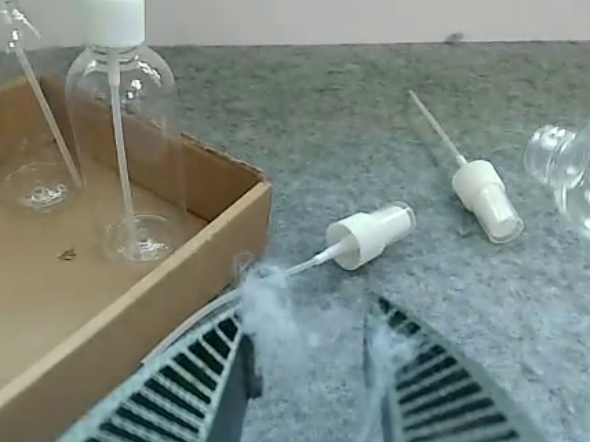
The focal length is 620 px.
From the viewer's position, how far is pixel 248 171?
10.50 inches

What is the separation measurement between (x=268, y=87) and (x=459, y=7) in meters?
0.164

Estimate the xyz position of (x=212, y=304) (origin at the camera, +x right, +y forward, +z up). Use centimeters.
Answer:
(-3.2, 24.1, -3.3)

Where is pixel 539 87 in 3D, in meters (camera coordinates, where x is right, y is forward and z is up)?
(0.166, 0.427, 0.091)

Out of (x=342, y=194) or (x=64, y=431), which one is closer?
(x=64, y=431)

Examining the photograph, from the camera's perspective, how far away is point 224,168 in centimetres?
27.4

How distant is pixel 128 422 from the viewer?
9.7 cm

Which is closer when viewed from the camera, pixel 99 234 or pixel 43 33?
pixel 99 234

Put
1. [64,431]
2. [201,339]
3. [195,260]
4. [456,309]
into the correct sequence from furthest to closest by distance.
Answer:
[456,309], [195,260], [64,431], [201,339]

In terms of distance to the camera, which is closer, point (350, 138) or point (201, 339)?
point (201, 339)

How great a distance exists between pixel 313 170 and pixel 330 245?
6.6 centimetres

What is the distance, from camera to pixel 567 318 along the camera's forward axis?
0.893 ft

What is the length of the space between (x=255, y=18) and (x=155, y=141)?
226mm

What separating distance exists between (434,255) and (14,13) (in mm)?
209

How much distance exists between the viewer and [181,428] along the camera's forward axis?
97 millimetres

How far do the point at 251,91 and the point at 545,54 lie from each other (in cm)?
22.7

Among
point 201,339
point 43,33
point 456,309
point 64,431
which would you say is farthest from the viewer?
point 43,33

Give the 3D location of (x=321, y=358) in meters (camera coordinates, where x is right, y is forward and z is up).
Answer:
(0.011, 0.247, -0.055)

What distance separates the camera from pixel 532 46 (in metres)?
0.473

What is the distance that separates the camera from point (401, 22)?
45.9 cm

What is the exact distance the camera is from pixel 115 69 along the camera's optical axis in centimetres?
22.0

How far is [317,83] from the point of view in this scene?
41.0 cm

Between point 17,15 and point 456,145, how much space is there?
0.794 ft
